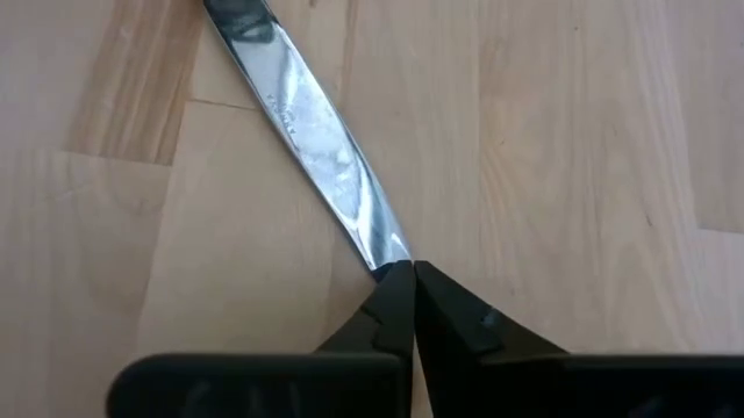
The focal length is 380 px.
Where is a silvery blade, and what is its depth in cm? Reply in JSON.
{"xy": [306, 120], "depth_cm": 10.9}
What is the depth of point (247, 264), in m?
0.10
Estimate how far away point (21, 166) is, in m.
0.09
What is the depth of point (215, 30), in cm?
11.1
